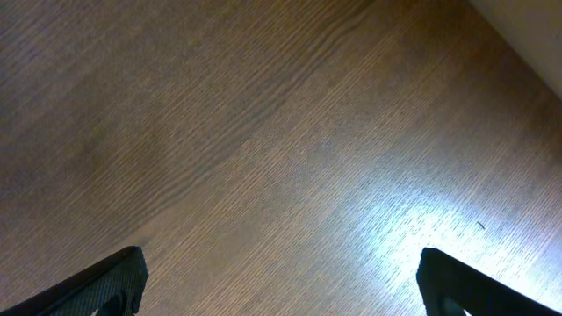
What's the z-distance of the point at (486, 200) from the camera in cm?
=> 27.5
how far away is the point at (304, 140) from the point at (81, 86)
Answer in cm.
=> 19.4
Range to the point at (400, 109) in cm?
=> 26.9
